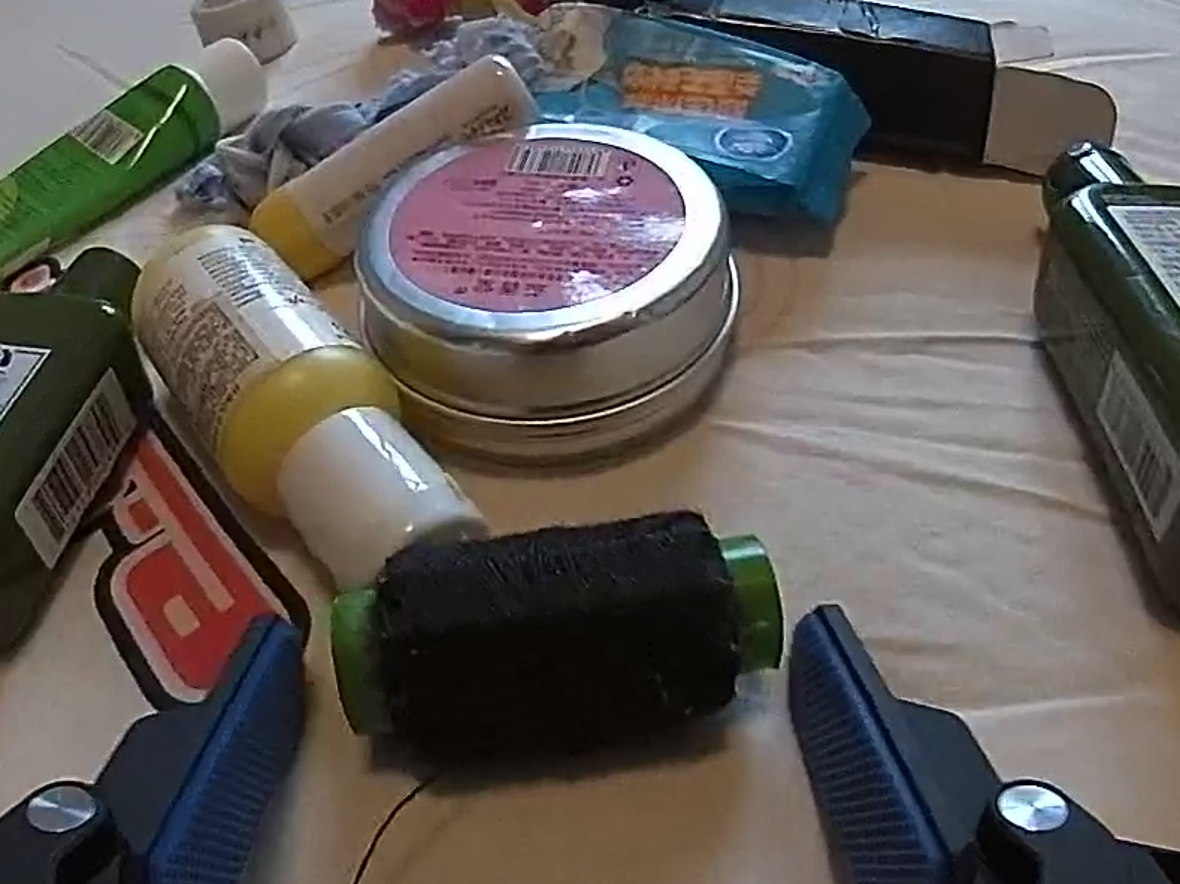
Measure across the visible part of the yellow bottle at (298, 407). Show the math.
Physical size ≈ 2.9 cm
Opposite edges: (219, 468), (368, 355)
Apparent size = √((368 − 219)² + (468 − 355)²) = 187 px
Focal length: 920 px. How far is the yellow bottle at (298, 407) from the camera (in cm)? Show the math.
Distance from the camera = focal length × physical size / apparent size = 920 × 2.9 / 187 = 14.3 cm
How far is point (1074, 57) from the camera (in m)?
0.247
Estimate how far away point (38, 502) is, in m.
0.132
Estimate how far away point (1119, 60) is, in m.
0.246
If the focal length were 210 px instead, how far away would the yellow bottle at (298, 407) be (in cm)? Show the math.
Distance from the camera = focal length × physical size / apparent size = 210 × 2.9 / 187 = 3.3 cm
